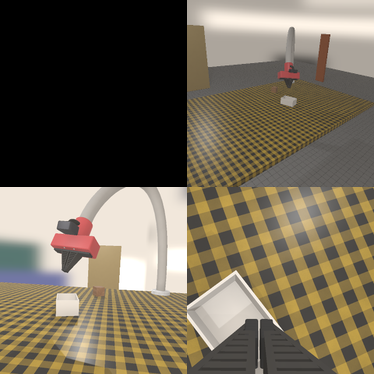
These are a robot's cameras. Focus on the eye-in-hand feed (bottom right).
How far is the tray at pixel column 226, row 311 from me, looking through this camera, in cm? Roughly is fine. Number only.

21

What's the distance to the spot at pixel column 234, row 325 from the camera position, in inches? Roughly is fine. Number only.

8

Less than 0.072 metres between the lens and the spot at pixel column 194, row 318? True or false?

false

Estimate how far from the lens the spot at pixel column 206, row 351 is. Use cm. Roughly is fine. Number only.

20

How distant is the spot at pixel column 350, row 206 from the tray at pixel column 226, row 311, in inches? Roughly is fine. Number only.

9

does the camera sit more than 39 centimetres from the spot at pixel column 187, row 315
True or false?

false

